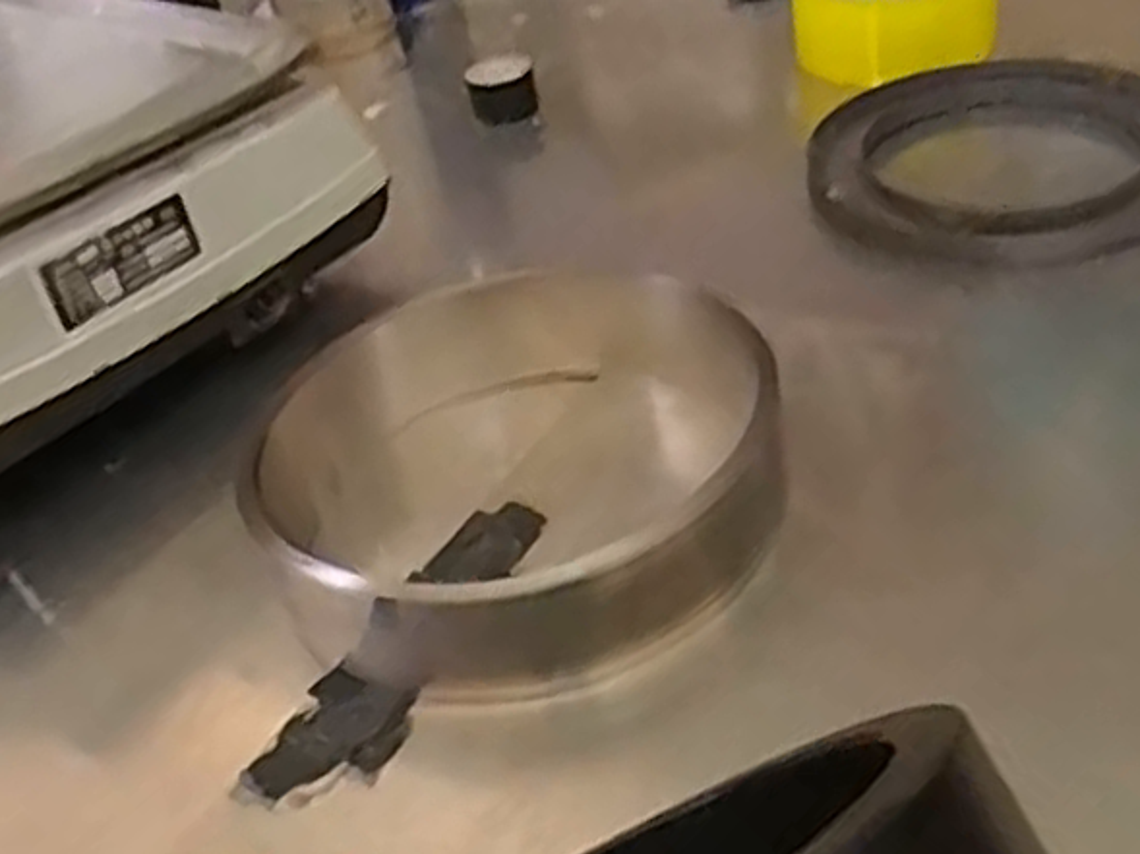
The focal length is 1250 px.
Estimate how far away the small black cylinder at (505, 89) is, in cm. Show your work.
Opposite edges: (466, 89), (537, 89)
Actual span ≈ 4.0 cm
Span in the image = 537 - 466 = 71 px
Distance from the camera = focal length · actual span / span in the image = 1250 · 4.0 / 71 = 70.4 cm
